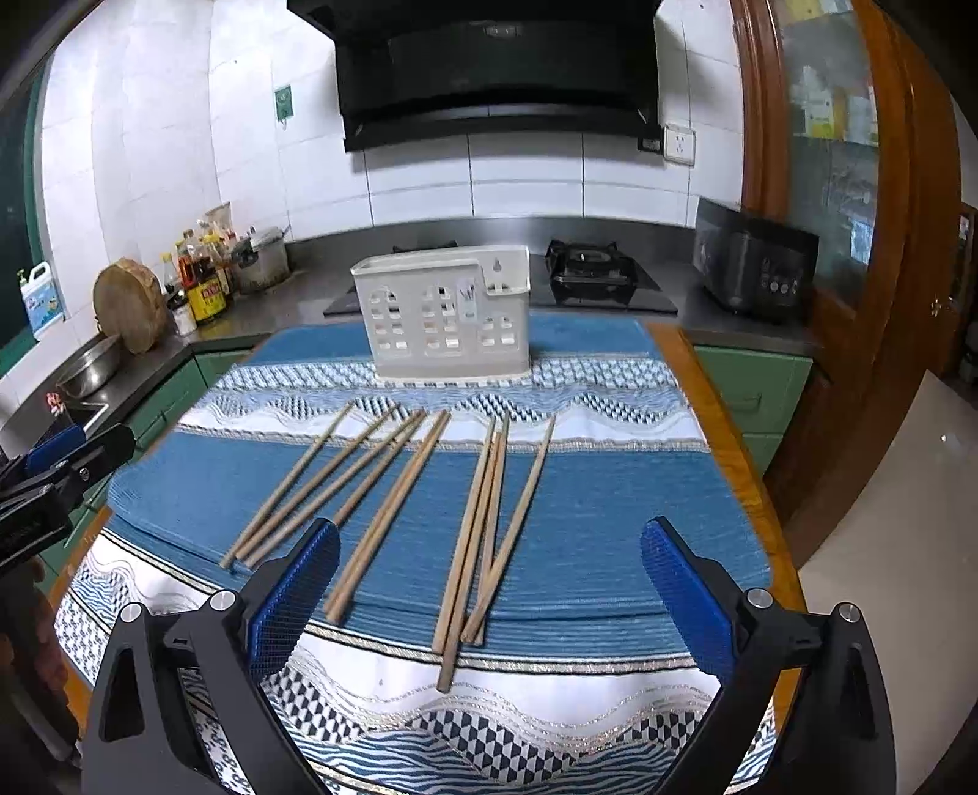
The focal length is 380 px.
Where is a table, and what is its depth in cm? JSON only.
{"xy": [712, 416], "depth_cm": 37.3}
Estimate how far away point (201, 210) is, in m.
0.92
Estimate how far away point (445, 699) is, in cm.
17.6
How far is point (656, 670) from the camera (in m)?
0.18
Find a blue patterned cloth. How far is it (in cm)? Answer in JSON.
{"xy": [587, 489], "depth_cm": 29.8}
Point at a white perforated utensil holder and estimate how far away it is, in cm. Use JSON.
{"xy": [443, 318], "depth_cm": 39.7}
